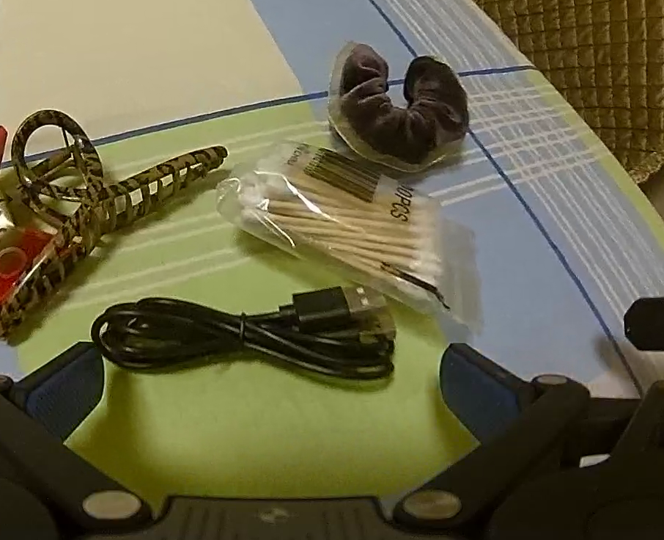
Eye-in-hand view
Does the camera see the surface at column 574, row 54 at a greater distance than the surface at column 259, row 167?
yes
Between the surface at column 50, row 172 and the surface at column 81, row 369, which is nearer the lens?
the surface at column 81, row 369
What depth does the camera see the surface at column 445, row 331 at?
20.6cm
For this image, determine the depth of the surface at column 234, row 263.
20.1cm
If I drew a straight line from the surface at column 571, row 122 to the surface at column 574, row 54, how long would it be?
49.9cm
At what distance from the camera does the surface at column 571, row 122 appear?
29.7cm
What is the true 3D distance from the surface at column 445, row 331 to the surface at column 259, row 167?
9.3cm
